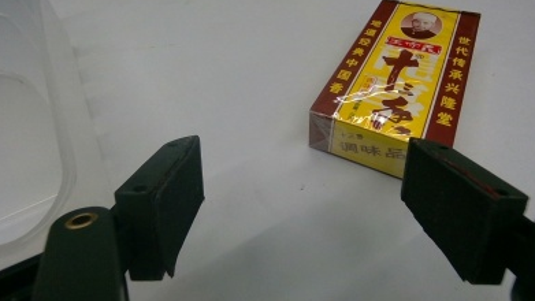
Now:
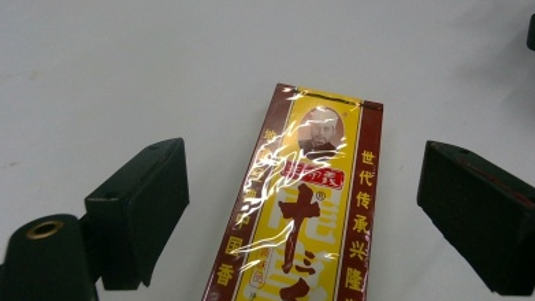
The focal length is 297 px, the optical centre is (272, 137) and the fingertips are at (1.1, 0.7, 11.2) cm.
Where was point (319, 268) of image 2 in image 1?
[417, 93]
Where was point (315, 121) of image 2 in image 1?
[416, 18]
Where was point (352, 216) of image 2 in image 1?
[448, 70]
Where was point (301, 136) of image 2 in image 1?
[404, 25]
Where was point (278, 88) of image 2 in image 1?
[384, 0]
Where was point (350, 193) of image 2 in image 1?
[447, 57]
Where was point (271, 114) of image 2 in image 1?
[378, 13]
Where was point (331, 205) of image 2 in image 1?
[429, 62]
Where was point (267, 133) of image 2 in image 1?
[374, 22]
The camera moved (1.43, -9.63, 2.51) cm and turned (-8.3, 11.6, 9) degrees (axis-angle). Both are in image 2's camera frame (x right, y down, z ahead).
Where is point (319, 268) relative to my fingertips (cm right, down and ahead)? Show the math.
In image 1: (417, 93)
Lens distortion: small
With the camera's turn undone = (417, 93) rotated by (8.3, -11.6, -9) degrees = (341, 36)
Parallax in y = 36 - 268 = -232 px
Pixels from centre = 36 - 137 = -101 px
Depth = (focal length * move down - pixels from centre * move ahead) / parallax = (297 * (-9.63) - (-101) * 2.51) / (-232) = (-2860.11 - (-253.51)) / (-232) = -2606.6 / (-232) = 11.2 cm
Right of the camera = (x - centre x) * depth / focal length = (319 - 272) * 11.2 / 297 = 1.8 cm
Down from the camera = (y - centre y) * depth / focal length = (268 - 137) * 11.2 / 297 = 4.9 cm
From the fingertips = (right, down, depth) - fingertips = (1.8, 4.9, 11.2) - (1.1, 0.7, 11.2) = (0.7, 4.2, 0.0) cm
Would the fingertips close on that exact spot? no
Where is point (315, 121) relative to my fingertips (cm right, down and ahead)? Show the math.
In image 1: (416, 18)
Lens distortion: small
With the camera's turn undone = (416, 18) rotated by (8.3, -11.6, -9) degrees = (332, -42)
Parallax in y = -42 - 121 = -163 px
Pixels from centre = -42 - 137 = -179 px
Depth = (focal length * move down - pixels from centre * move ahead) / parallax = (297 * (-9.63) - (-179) * 2.51) / (-163) = (-2860.11 - (-449.29)) / (-163) = -2410.82 / (-163) = 14.8 cm
Right of the camera = (x - centre x) * depth / focal length = (315 - 272) * 14.8 / 297 = 2.1 cm
Down from the camera = (y - centre y) * depth / focal length = (121 - 137) * 14.8 / 297 = -0.8 cm
From the fingertips = (right, down, depth) - fingertips = (2.1, -0.8, 14.8) - (1.1, 0.7, 11.2) = (1.0, -1.5, 3.6) cm
Would the fingertips close on that exact spot? no
